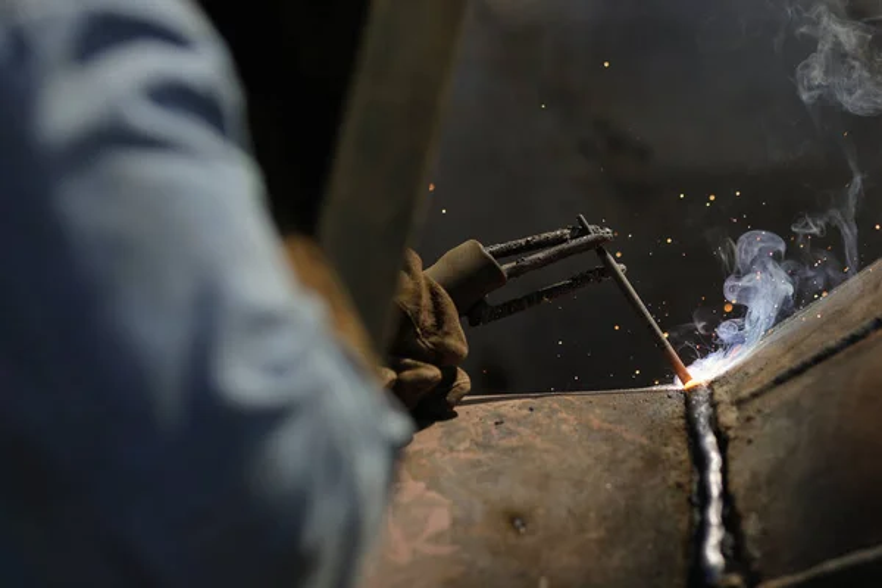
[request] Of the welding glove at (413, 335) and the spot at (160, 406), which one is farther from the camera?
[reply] The welding glove at (413, 335).
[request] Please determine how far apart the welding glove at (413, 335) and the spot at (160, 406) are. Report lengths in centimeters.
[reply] Approx. 52.6 centimetres.
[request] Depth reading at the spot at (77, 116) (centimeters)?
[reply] Approx. 66.1 centimetres.
